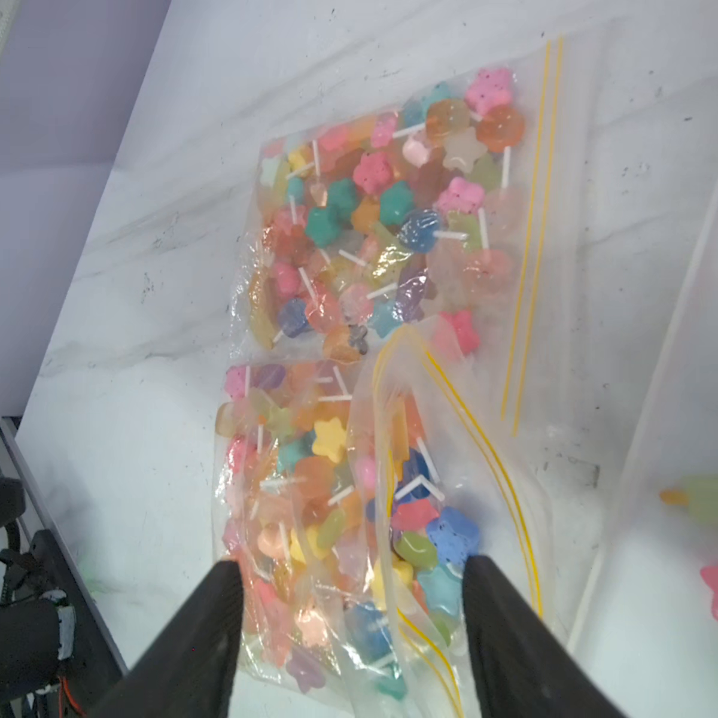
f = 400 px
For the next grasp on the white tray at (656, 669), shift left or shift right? Right.
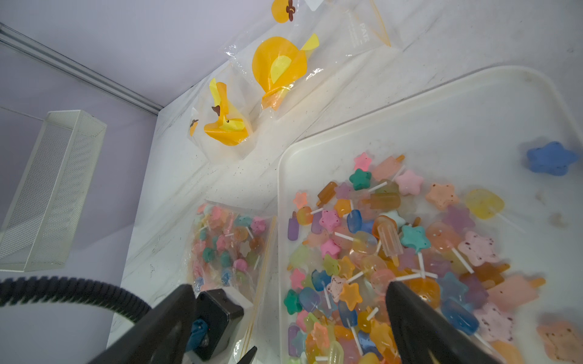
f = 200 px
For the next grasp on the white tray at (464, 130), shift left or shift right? Right.
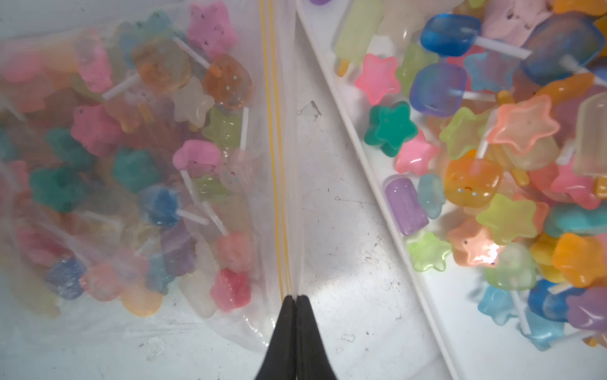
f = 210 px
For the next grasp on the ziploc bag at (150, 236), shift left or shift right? Left.
